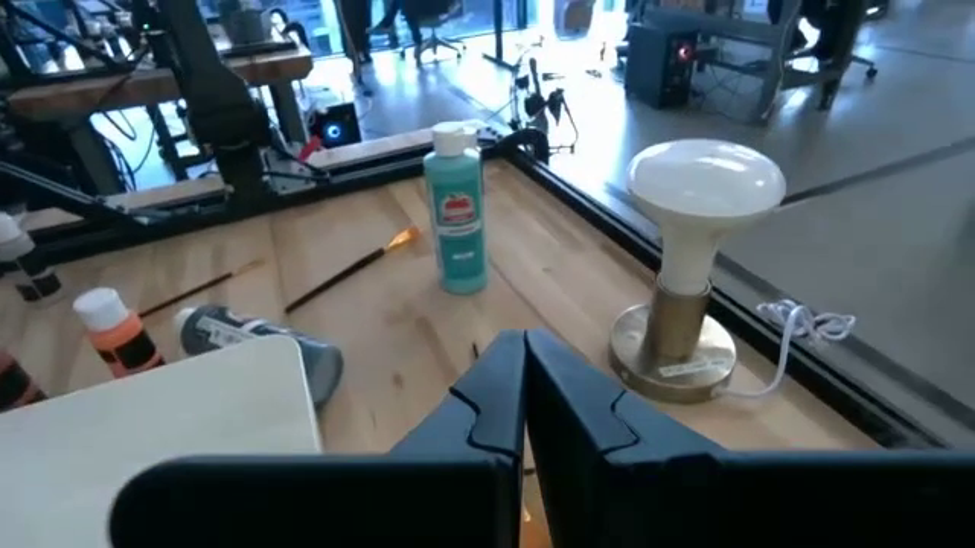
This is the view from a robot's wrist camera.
The forward offset of the teal bottle @ (456,212) from the gripper's fingertips along the gripper's axis is 0.333 metres.
To reach the teal bottle @ (456,212), the hand has to go left.
